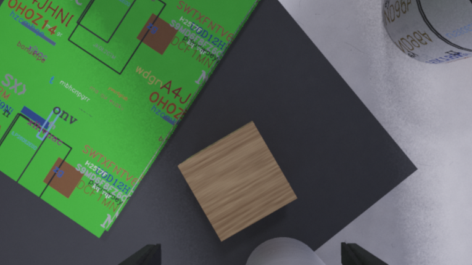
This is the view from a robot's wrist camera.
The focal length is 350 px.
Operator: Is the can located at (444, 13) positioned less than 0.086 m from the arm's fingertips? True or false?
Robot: False
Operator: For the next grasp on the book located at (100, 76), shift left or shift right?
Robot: Left
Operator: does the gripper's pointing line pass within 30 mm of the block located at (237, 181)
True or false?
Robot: True
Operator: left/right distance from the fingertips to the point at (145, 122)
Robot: 7.2 cm left
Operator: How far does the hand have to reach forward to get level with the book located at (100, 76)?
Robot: Roughly 12.0 cm
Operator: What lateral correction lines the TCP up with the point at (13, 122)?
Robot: 16.4 cm left
